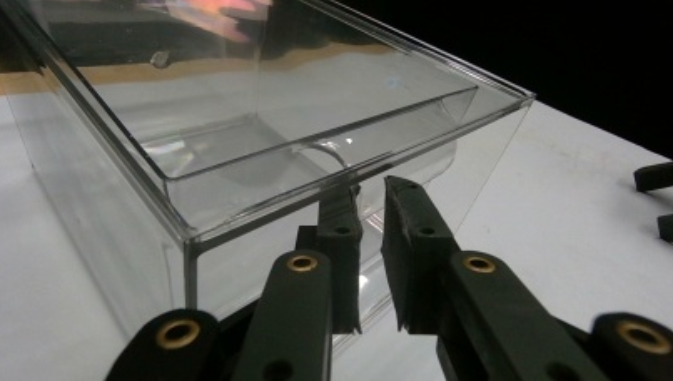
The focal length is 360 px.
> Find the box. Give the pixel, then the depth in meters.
(229, 112), 0.289 metres
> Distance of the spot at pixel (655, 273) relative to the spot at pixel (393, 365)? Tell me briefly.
Around 0.234 metres.
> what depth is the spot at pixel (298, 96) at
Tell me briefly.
Somewhere near 0.254 metres.
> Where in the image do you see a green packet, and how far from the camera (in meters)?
I don't see a green packet.
